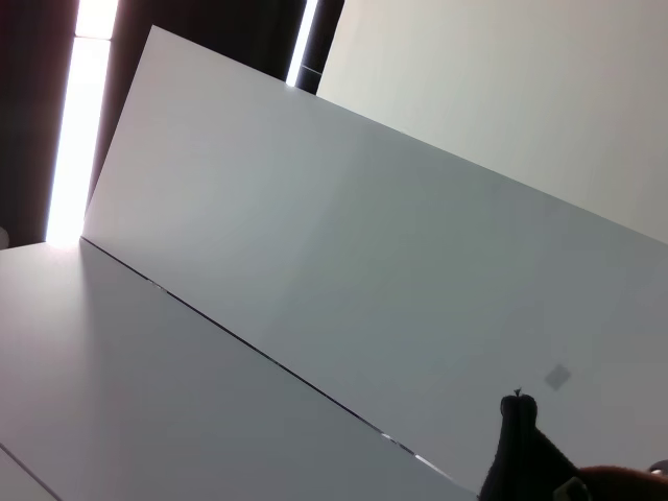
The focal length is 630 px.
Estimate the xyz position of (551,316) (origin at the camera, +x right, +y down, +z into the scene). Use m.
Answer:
(0.262, 0.074, 0.747)

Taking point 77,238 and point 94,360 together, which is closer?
point 94,360

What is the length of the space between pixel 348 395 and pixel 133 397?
277 mm

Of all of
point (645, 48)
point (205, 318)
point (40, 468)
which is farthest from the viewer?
point (645, 48)

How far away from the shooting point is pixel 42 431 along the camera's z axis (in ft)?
2.190

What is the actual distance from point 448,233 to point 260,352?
324 mm

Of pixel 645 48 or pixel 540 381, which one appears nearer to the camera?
pixel 540 381

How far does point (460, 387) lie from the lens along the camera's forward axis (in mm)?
793

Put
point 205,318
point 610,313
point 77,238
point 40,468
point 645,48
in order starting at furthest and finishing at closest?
point 645,48, point 77,238, point 205,318, point 610,313, point 40,468

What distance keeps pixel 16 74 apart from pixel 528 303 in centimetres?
183.0

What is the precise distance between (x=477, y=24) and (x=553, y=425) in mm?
953

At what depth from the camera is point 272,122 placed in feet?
2.920

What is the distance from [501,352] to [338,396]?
0.227 m

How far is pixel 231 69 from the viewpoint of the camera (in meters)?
0.911

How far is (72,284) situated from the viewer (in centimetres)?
93.7

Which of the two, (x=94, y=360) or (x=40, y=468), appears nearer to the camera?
(x=40, y=468)

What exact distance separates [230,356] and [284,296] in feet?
0.366

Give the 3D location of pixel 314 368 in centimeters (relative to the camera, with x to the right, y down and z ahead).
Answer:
(-1.7, 16.0, 87.8)

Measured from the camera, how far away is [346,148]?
2.781ft

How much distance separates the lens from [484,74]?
4.580 ft

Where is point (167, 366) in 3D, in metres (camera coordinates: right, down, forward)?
(-0.205, 0.146, 0.821)

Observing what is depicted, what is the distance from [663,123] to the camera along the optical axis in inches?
49.27

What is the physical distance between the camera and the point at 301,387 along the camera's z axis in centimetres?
87.1
